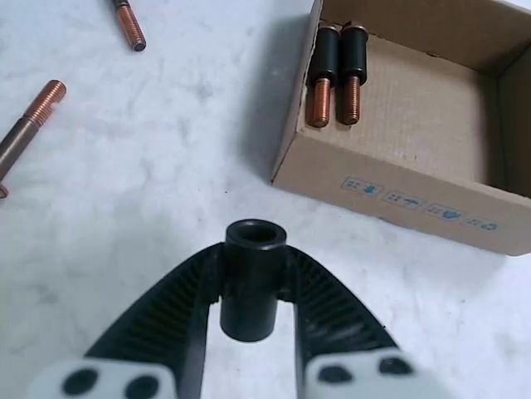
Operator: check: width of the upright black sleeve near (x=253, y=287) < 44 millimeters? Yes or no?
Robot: Yes
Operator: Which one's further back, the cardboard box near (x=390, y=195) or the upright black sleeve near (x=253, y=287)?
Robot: cardboard box
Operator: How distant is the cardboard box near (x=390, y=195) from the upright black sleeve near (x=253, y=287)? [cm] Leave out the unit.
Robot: 10
